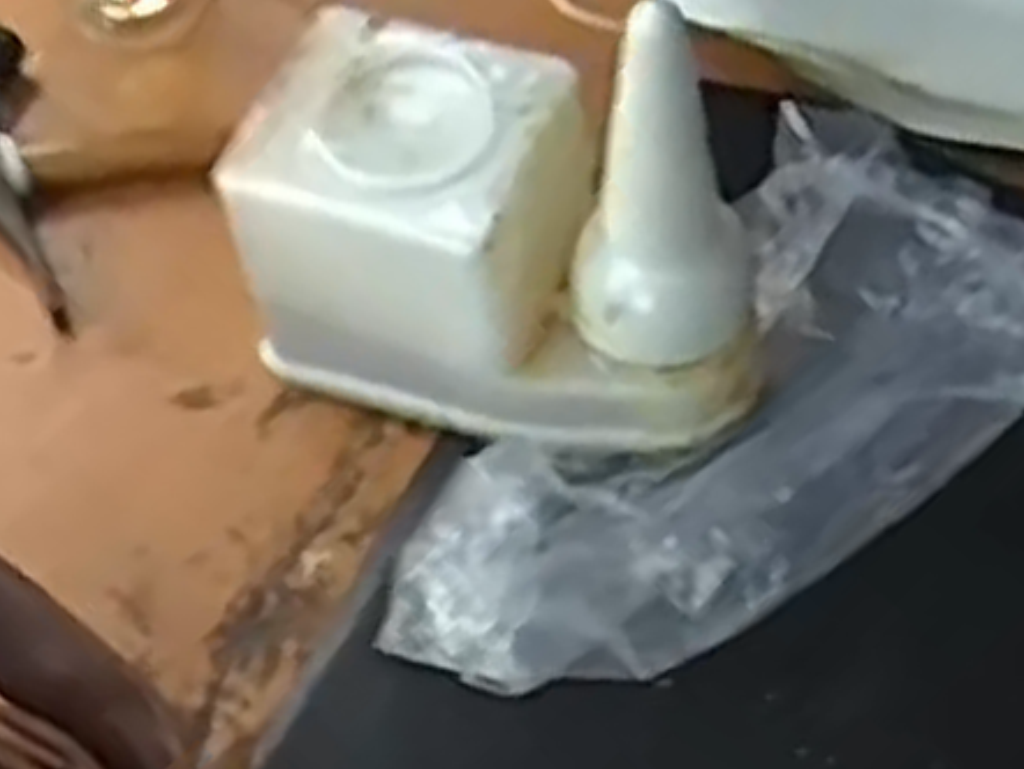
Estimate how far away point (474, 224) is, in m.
0.661
